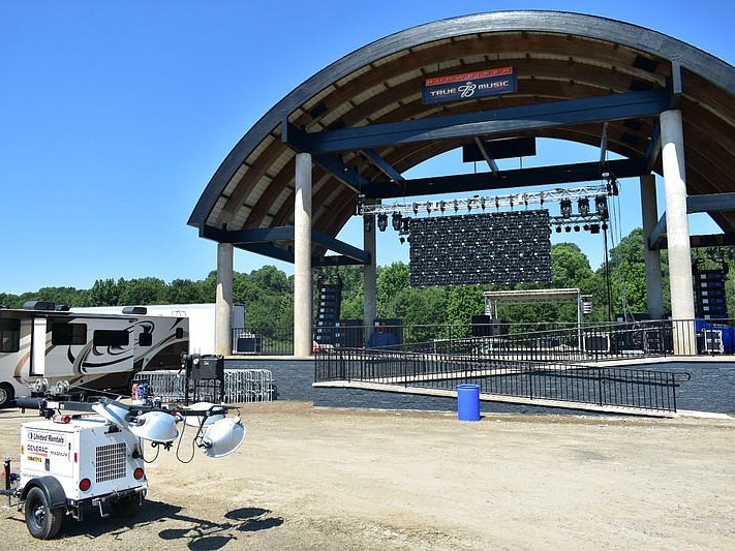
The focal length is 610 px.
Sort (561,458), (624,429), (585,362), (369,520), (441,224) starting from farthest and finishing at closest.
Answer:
1. (441,224)
2. (585,362)
3. (624,429)
4. (561,458)
5. (369,520)

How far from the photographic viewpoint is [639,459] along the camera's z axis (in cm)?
996

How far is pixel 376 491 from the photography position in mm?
7916

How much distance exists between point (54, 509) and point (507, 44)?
1831 centimetres

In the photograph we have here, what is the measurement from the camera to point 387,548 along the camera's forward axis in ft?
18.7

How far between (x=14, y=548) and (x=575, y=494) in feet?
20.7

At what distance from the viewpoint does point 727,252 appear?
7607cm

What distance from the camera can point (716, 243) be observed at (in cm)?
2505

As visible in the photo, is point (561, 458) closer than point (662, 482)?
No

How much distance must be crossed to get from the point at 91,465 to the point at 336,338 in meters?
19.6

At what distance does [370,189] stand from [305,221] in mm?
6085

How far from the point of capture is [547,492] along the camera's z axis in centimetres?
781

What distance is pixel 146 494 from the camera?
23.2 ft

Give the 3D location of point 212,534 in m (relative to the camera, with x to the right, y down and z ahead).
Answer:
(-1.58, 2.64, 6.15)

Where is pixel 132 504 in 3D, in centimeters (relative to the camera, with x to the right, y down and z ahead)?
(-259, 253, 663)

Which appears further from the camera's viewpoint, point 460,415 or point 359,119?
point 359,119

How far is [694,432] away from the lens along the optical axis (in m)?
12.7

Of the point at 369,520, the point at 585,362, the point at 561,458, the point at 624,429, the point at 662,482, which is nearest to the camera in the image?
the point at 369,520

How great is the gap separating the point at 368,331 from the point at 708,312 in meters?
14.3

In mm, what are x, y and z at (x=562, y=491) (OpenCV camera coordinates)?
(2500, 2768, 7850)

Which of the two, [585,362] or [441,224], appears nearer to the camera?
[585,362]

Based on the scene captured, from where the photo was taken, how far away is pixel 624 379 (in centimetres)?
1613

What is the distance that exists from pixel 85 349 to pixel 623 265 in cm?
5897
